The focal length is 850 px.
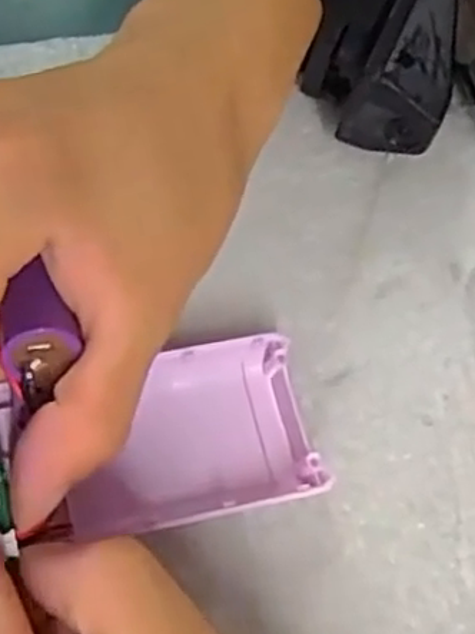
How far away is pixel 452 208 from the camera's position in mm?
274

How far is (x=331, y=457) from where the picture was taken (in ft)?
0.814

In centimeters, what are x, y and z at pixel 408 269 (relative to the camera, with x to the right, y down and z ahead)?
(5.1, -1.5, 26.7)

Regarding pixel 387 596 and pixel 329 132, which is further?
pixel 329 132

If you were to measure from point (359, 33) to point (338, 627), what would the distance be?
0.165 metres

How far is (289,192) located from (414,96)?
0.048 m

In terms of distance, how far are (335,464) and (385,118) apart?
10.2 centimetres

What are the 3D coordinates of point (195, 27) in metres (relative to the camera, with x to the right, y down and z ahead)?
(-0.011, -0.076, 0.217)

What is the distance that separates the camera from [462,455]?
0.818 ft

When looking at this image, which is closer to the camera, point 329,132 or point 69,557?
point 69,557

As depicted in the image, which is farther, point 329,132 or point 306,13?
point 329,132

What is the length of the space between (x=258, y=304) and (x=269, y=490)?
5.4 centimetres

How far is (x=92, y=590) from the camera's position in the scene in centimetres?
17.4

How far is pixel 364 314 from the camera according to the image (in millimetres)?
261

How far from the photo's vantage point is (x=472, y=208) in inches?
10.78

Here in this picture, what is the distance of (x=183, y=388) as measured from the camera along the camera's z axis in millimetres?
242

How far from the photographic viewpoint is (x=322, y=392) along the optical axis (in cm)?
25.4

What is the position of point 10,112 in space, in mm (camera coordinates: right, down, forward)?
(-47, -43, 170)

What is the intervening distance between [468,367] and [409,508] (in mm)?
44

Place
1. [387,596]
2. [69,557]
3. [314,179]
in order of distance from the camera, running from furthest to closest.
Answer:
[314,179] → [387,596] → [69,557]

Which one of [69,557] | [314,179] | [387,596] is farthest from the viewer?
[314,179]

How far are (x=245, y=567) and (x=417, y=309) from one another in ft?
0.290

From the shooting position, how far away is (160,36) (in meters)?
0.214
